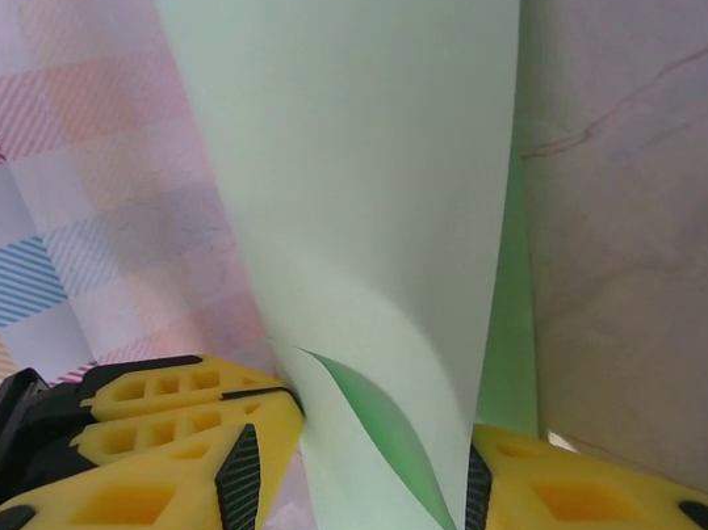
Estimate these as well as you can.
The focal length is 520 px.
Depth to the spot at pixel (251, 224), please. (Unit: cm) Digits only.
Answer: 14.5
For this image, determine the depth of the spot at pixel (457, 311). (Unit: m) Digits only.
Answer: 0.095
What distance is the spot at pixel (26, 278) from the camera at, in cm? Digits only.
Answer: 58.9
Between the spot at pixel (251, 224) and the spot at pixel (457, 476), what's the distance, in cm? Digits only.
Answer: 8.8
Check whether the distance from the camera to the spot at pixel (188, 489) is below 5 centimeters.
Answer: no
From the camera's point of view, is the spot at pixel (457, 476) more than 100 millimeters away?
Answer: no
